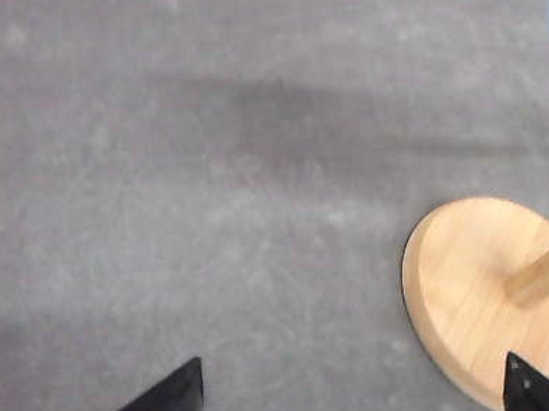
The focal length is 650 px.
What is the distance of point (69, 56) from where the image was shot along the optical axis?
1.357 feet

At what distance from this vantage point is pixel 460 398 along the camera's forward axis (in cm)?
36.4

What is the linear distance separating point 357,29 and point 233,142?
0.165 metres

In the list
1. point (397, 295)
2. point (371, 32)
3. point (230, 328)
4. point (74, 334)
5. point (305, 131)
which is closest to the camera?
point (74, 334)

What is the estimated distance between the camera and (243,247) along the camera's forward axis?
1.238 ft

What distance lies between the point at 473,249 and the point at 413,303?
0.201 ft

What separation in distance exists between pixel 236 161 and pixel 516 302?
19.5cm

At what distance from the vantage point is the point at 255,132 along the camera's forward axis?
16.74 inches

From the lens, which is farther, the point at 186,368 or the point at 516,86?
the point at 516,86

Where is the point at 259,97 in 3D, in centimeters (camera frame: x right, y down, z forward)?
(-1.0, -7.3, 44.3)

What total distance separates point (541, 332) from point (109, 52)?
0.320 metres

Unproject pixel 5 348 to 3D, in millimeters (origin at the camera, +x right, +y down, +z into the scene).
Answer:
(-121, 65, 313)

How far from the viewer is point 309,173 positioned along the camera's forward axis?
42.1 cm

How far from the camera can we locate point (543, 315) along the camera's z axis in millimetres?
397

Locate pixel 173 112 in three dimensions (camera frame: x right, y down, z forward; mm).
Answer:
(-61, -57, 415)

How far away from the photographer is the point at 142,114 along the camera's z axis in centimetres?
40.7

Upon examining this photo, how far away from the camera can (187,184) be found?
1.276ft

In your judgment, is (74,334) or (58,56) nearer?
(74,334)

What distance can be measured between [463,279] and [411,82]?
175mm

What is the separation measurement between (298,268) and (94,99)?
0.155 m

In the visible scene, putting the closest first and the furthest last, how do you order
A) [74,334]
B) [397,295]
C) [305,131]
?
1. [74,334]
2. [397,295]
3. [305,131]

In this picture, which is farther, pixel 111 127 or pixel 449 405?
pixel 111 127

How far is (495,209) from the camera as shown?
0.437 metres
